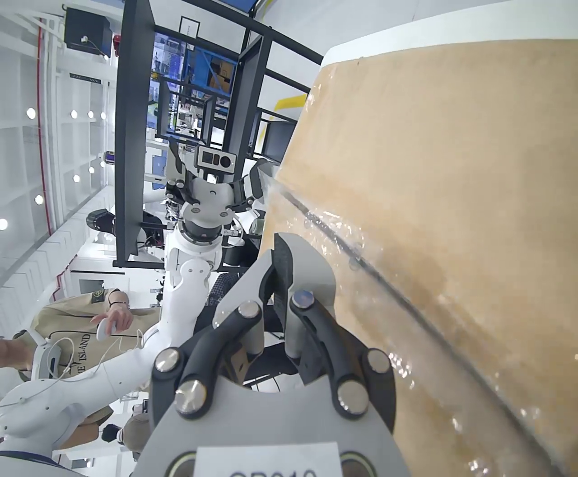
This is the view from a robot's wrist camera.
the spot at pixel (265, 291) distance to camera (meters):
0.09
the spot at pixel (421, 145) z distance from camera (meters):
0.11
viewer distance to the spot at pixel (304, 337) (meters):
0.08
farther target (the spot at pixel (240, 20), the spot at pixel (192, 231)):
spot at pixel (240, 20)
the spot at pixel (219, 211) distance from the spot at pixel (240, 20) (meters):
0.59
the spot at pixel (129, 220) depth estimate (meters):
0.72
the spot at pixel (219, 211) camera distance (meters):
0.31
